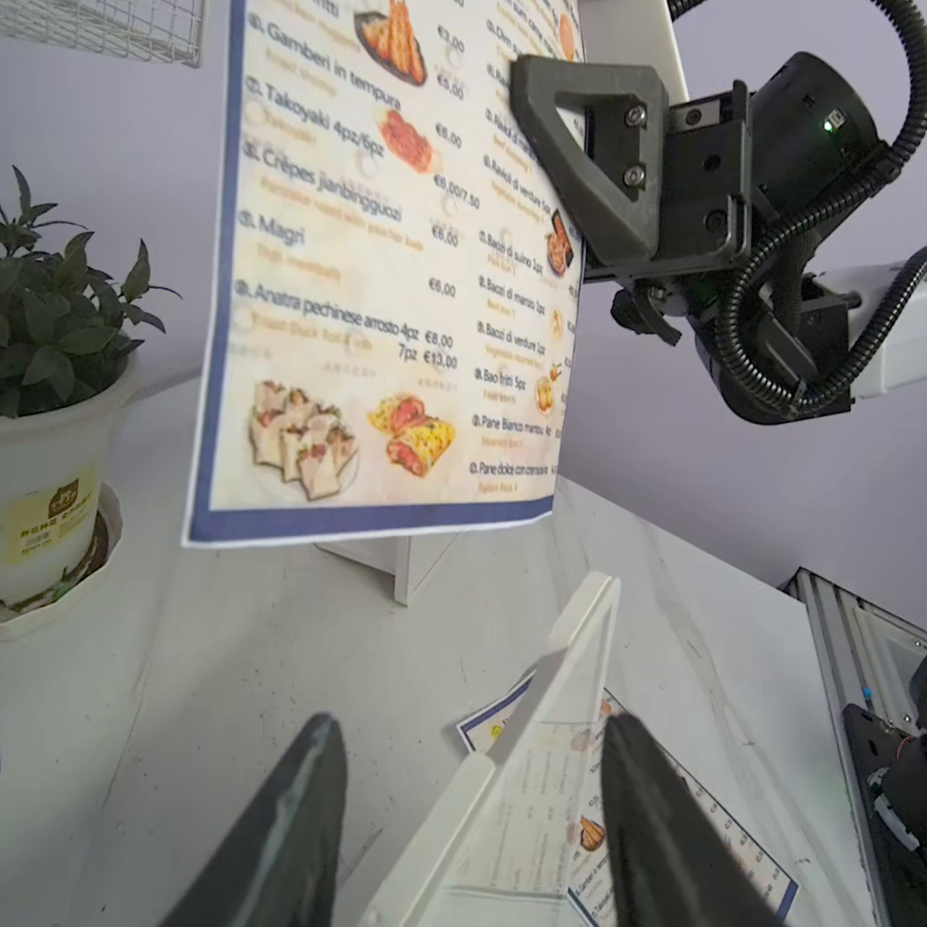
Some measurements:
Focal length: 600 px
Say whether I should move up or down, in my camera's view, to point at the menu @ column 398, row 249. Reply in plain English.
Up.

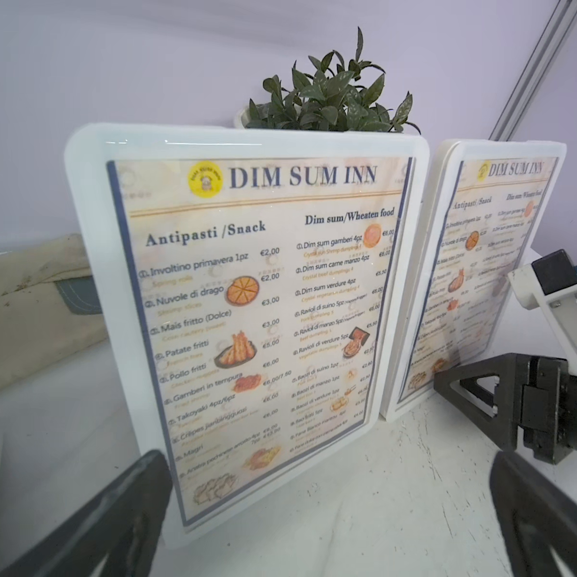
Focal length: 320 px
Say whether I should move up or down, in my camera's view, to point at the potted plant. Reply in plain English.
Up.

